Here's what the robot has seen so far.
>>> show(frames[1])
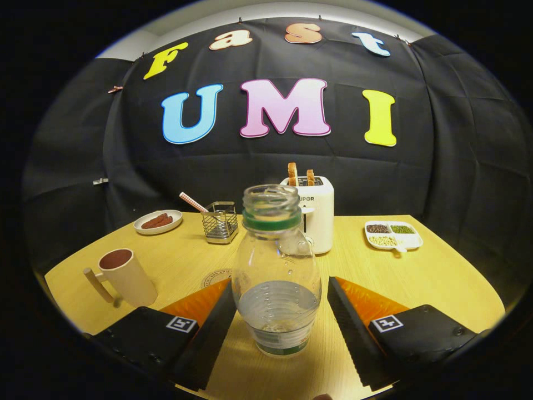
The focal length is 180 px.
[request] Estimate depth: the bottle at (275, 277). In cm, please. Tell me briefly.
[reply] The bottle at (275, 277) sits about 10.0 centimeters away.
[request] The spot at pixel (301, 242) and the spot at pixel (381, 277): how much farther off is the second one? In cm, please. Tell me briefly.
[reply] Roughly 15.2 centimeters farther from the camera.
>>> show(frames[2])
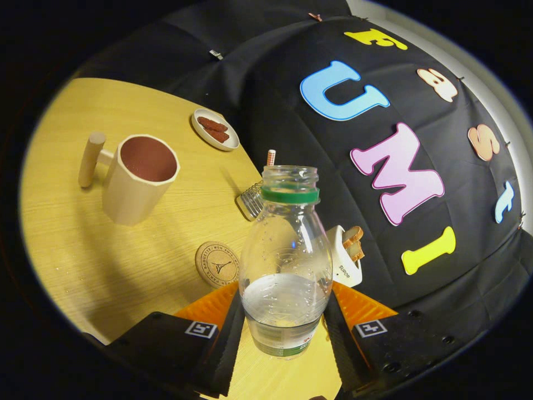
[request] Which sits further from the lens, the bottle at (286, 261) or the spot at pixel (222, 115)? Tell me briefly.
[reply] Farther: the spot at pixel (222, 115)
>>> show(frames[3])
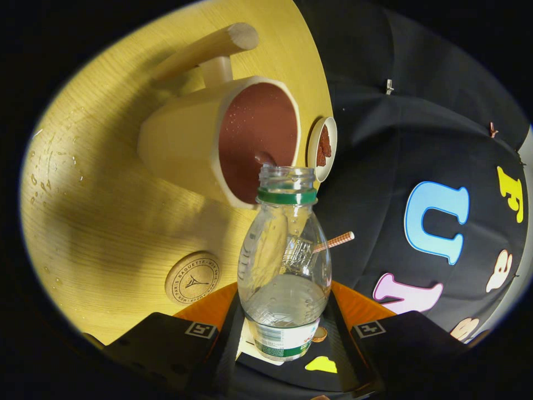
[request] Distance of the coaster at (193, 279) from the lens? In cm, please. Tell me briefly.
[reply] I'd say 19.1 centimeters.
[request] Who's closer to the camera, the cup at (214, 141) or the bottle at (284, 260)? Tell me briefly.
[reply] The cup is closest.
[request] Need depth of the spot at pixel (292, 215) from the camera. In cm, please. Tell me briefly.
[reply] Looks like 9.3 centimeters.
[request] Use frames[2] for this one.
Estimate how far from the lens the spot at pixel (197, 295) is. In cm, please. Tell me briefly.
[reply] 20.3 centimeters.
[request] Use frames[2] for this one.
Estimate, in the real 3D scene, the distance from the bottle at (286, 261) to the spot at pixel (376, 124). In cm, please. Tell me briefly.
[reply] approx 70.8 centimeters
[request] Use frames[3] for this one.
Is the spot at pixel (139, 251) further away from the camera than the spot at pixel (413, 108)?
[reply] no
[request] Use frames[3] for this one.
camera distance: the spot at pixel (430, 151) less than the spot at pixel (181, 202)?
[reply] no
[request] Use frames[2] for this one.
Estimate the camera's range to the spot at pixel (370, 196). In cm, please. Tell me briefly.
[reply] It's about 58.9 centimeters away.
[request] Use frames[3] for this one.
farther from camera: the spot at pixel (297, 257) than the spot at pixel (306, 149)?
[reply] no
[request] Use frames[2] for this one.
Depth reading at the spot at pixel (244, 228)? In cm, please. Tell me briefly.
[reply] 38.3 centimeters from the camera.
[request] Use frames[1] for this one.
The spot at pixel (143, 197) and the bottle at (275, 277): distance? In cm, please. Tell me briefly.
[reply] I'd say 104.3 centimeters.
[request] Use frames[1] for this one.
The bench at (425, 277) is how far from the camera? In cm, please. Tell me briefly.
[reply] About 21.5 centimeters.
